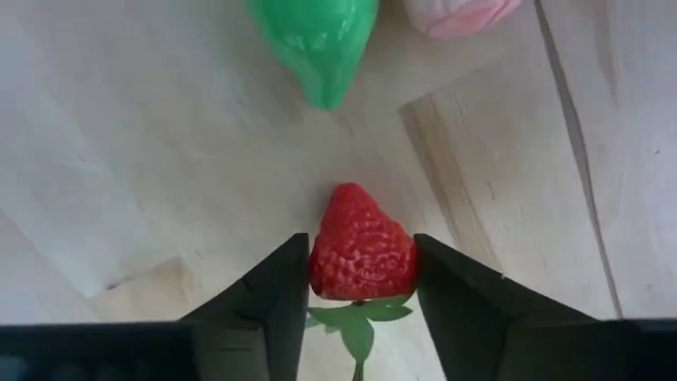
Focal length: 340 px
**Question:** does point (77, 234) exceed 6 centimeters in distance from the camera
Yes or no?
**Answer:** Yes

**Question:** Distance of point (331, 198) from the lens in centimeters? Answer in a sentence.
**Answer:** Its depth is about 10.1 centimeters.

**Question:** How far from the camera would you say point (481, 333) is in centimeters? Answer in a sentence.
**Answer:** That's 6.7 centimeters.

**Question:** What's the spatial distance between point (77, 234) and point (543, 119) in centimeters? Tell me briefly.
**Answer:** 14.5 centimeters

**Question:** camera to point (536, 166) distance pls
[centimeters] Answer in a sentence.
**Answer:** I'd estimate 10.3 centimeters.

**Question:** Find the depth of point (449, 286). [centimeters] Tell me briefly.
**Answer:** Roughly 8.1 centimeters from the viewpoint.

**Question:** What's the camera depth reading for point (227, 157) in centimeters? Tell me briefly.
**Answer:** Depth: 9.8 centimeters.

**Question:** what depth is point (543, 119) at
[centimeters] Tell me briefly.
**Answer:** Estimated at 9.8 centimeters.

